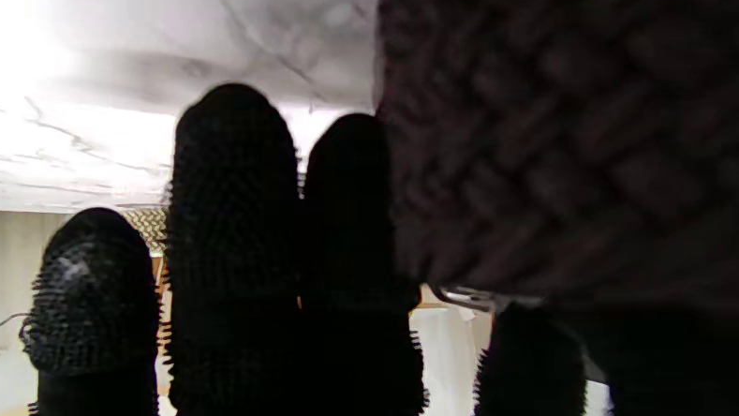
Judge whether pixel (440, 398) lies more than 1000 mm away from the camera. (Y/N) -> N
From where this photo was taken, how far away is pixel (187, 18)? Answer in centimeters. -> 6.7 cm
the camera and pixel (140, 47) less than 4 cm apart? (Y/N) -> N
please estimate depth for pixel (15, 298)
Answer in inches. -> 17.4 in
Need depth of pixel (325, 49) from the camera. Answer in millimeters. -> 78 mm
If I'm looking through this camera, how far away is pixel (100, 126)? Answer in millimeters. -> 120 mm
